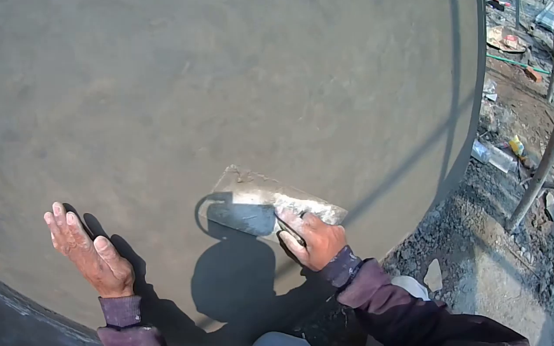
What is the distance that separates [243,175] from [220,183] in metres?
0.031

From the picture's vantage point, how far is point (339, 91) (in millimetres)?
358

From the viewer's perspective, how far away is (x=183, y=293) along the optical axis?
1.397 ft

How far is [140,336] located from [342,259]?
1.020ft

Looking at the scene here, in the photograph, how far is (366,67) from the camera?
1.182 feet

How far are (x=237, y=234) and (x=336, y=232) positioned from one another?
0.509ft

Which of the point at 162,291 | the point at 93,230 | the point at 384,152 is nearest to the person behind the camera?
the point at 93,230

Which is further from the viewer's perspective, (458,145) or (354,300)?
(458,145)

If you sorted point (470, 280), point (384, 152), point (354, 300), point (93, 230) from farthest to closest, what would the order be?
point (470, 280) → point (384, 152) → point (354, 300) → point (93, 230)

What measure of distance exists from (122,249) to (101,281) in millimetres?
60

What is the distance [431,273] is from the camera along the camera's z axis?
2.479 ft

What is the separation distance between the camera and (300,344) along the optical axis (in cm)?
56.1

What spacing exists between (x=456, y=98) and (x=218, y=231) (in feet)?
2.125

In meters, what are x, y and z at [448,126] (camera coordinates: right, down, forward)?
(0.469, -0.131, 0.618)

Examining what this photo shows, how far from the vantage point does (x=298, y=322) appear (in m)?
0.783

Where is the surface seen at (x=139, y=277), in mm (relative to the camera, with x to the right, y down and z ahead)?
(-210, 162, 355)

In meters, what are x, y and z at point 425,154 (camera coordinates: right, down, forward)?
(0.381, -0.051, 0.615)

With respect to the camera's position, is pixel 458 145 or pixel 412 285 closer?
pixel 412 285

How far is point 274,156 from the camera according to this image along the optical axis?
1.192 feet

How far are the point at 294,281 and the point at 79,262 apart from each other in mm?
477

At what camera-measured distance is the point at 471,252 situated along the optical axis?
728 millimetres

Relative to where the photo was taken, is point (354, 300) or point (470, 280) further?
point (470, 280)

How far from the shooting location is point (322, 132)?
0.386m
